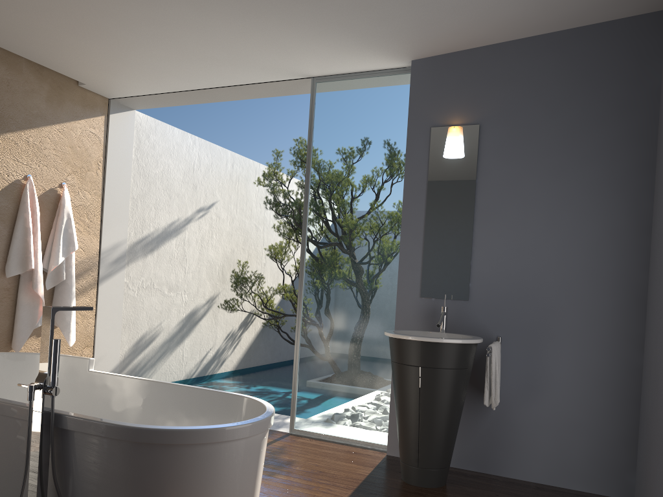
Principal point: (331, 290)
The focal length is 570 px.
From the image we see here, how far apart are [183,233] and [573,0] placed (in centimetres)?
483

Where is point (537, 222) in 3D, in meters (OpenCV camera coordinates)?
(1.42, -0.46, 3.94)

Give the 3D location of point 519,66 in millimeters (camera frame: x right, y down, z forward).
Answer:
(1319, -1565, 4016)

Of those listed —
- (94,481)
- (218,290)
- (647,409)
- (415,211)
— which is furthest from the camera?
(218,290)

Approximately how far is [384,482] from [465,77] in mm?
2901

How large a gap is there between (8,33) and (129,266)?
251cm

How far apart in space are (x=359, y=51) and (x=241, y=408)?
2752 mm

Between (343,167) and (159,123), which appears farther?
(159,123)

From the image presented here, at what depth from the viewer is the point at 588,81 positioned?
3.83m

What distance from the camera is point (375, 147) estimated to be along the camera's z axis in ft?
15.0

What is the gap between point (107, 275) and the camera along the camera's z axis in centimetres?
586

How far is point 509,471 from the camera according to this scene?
3.98m

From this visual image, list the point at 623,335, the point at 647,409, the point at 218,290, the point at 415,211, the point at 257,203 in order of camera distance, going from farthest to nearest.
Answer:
the point at 257,203 → the point at 218,290 → the point at 415,211 → the point at 623,335 → the point at 647,409

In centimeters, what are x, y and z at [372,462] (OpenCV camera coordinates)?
(30, 125, 414)

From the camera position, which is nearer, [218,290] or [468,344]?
[468,344]

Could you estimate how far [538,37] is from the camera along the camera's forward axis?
397 centimetres

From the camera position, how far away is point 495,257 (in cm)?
405

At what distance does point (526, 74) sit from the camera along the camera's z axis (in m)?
3.99

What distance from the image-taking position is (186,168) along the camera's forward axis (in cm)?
688

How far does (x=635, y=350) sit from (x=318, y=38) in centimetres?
300

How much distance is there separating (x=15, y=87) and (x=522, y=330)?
4.54 meters

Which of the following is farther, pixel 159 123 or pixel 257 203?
pixel 257 203

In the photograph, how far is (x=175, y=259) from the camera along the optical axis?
22.3 ft
